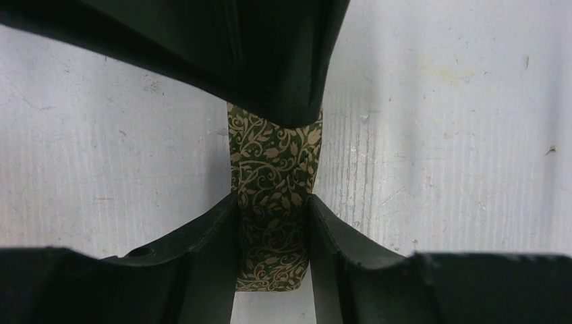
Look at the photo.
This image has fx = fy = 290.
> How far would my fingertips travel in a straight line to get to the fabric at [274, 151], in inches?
I'd put it at 1.4 in.
